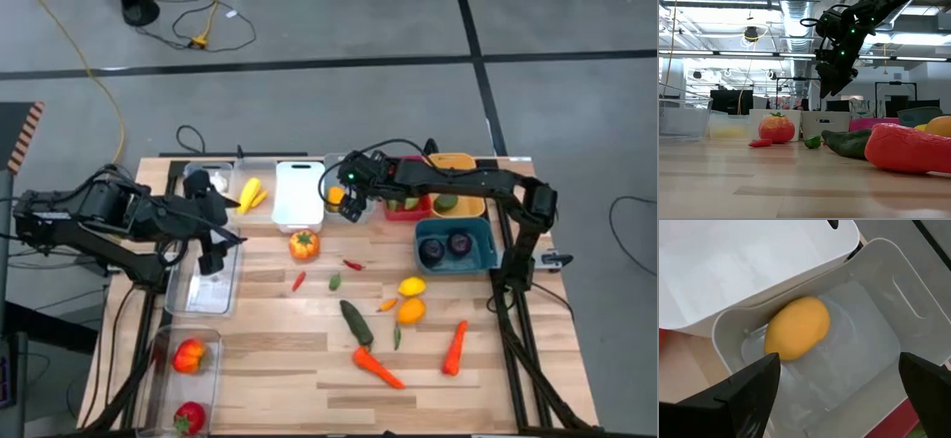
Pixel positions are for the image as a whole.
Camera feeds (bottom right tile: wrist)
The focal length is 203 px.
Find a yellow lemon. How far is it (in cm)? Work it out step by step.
Location: (797, 329)
Opposite edges: (767, 353), (824, 305)
Size in the image = √((824 − 767)² + (353 − 305)²) = 75 px
Real size ≈ 7.7 cm
Distance from the camera = focal length × real size ÷ size in the image = 203 × 7.7 ÷ 75 = 20.8 cm
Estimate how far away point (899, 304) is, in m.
0.241
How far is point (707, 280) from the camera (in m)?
0.230
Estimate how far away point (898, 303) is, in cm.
24.2
